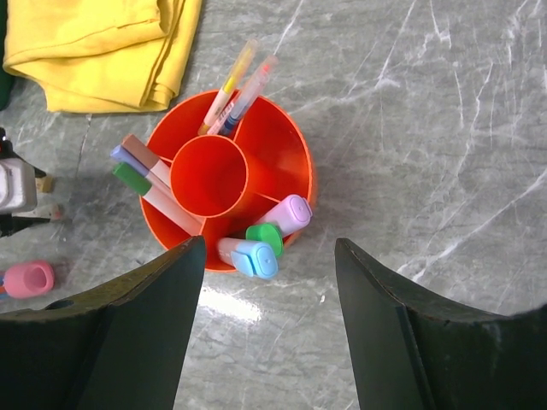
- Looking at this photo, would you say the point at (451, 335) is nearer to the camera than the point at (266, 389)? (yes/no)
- Yes
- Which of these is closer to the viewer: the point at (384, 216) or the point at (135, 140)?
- Should be the point at (135, 140).
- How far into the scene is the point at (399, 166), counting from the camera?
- About 330mm.
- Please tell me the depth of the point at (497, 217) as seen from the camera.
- About 305mm.
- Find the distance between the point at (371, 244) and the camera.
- It's about 330mm away.
